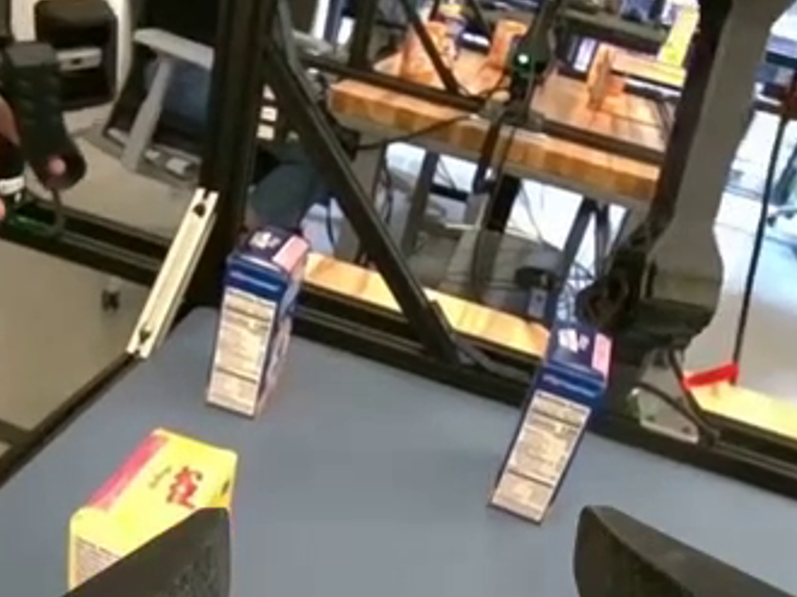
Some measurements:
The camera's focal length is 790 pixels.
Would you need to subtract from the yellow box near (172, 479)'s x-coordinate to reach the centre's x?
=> no
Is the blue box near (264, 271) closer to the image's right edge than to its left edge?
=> no
